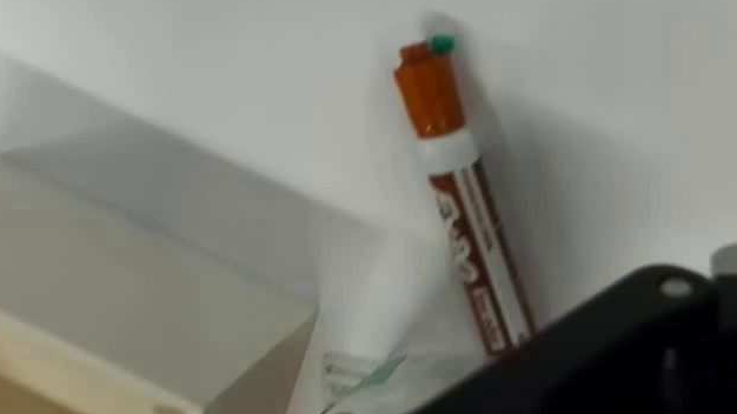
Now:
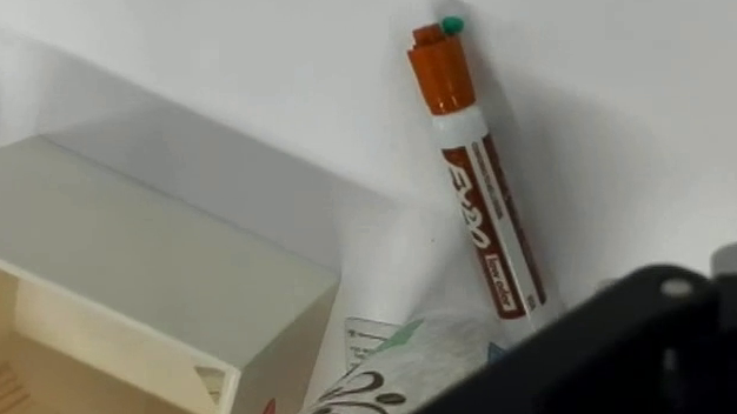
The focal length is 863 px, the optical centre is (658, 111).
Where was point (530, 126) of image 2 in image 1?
[523, 152]
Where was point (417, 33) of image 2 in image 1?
[404, 51]
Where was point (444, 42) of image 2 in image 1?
[433, 62]
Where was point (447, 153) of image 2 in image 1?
[435, 179]
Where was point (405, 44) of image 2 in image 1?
[391, 63]
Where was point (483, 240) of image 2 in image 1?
[471, 273]
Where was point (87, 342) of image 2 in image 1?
[48, 375]
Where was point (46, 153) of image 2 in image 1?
[9, 173]
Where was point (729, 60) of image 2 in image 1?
[734, 86]
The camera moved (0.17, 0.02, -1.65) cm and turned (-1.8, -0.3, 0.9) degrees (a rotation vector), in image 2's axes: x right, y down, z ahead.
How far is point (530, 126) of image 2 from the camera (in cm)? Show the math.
Same point in image 1: (523, 152)
Lens distortion: small
Without the rotation = (523, 152) rotated by (1.8, 0.3, -0.9) degrees = (528, 127)
Parallax in x = 528 - 530 = -2 px, too small to triangulate
Depth by eye: about 30.0 cm
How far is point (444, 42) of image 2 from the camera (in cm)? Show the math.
Same point in image 1: (433, 62)
Lens distortion: small
Without the rotation = (433, 62) rotated by (1.8, 0.3, -0.9) degrees = (436, 38)
Parallax in x = 436 - 444 = -8 px, too small to triangulate
Depth by eye: about 28.1 cm
